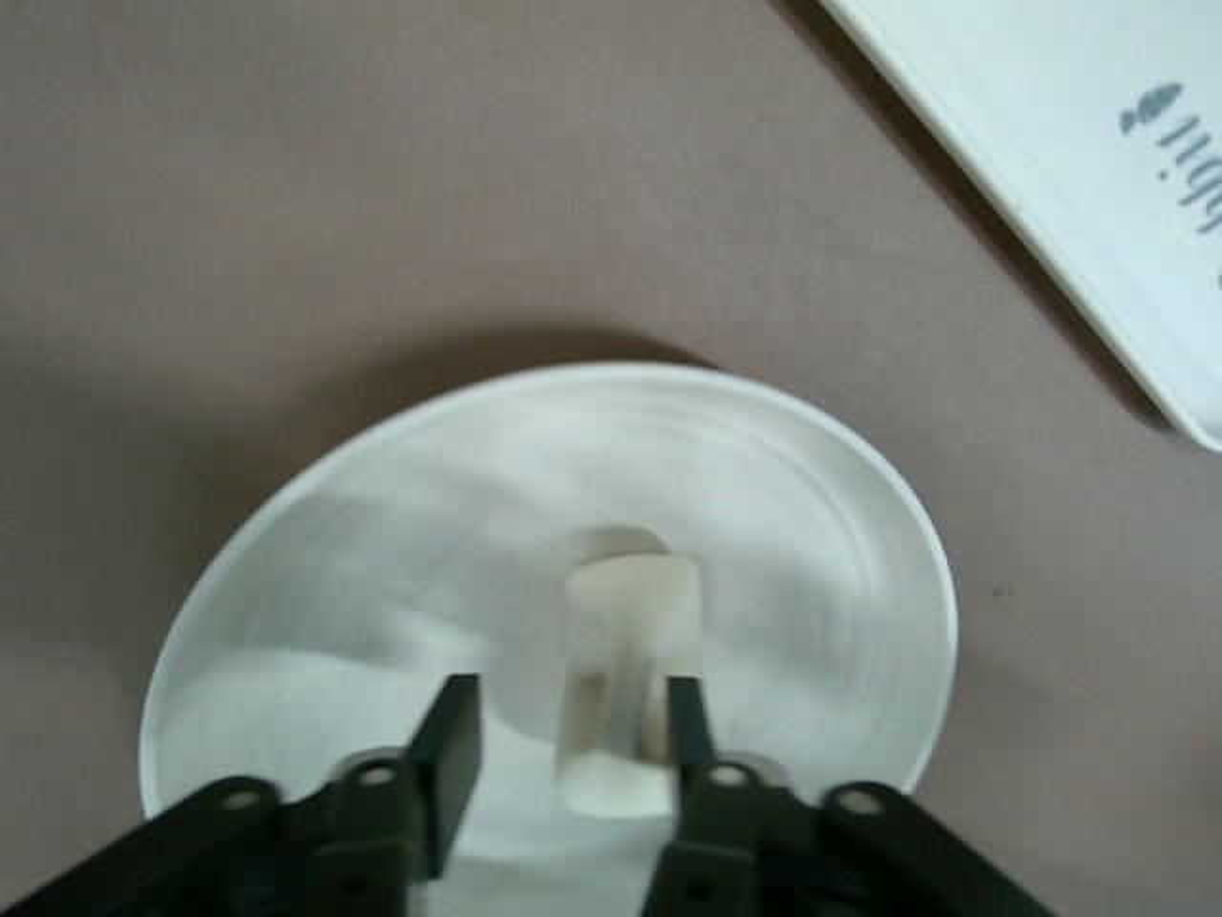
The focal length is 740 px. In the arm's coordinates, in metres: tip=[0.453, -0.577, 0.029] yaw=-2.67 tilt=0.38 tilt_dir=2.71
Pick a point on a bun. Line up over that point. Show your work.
Bun: at (621, 661)
Going straight down, the gripper lands at: (570, 746)
Error right in the picture ≈ 0.011 m
Error up in the picture ≈ 0.022 m
Picture right, in the arm's axes = (cos(yaw), sin(yaw)) = (cos(-2.67), sin(-2.67)) = (-0.891, -0.454)
Picture up, in the arm's axes = (-sin(yaw), cos(yaw)) = (0.454, -0.891)
Move = error right * picture right + error up * picture up = 0.011 * (-0.891, -0.454) + 0.022 * (0.454, -0.891) = (0.000, -0.025) m
Goal = tip + move = (0.453, -0.577) + (0.000, -0.025) = (0.453, -0.602) m
Distance to move = sqrt(0.000^2 + (-0.025)^2) = 0.025 m
Lined up to begin with (within 0.02 m)? 0.025 >= 0.02, so no
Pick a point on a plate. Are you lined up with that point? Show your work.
Plate: at (766, 497)
Going straight down, the gripper lands at: (570, 746)
Error right in the picture ≈ 0.049 m
Error up in the picture ≈ 0.049 m
Picture right, in the arm's axes = (cos(yaw), sin(yaw)) = (cos(-2.67), sin(-2.67)) = (-0.891, -0.454)
Picture up, in the arm's axes = (-sin(yaw), cos(yaw)) = (0.454, -0.891)
Move = error right * picture right + error up * picture up = 0.049 * (-0.891, -0.454) + 0.049 * (0.454, -0.891) = (-0.021, -0.066) m
Goal = tip + move = (0.453, -0.577) + (-0.021, -0.066) = (0.432, -0.643) m
Distance to move = sqrt((-0.021)^2 + (-0.066)^2) = 0.069 m
Lined up (within 0.02 m)? 0.069 >= 0.02, so no
